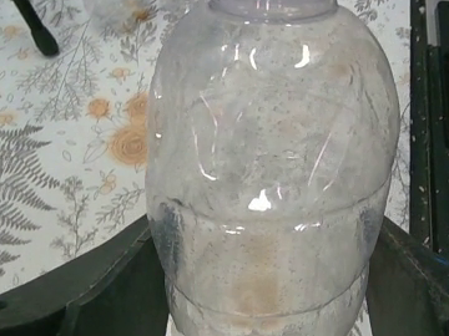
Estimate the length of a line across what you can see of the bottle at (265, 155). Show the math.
Physical size ≈ 5.4 cm
Edges: (149, 155), (393, 155)
Apparent size = 393 − 149 = 244 px
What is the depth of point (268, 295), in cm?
10.6
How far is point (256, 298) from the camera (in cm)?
10.7
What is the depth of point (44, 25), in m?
0.496
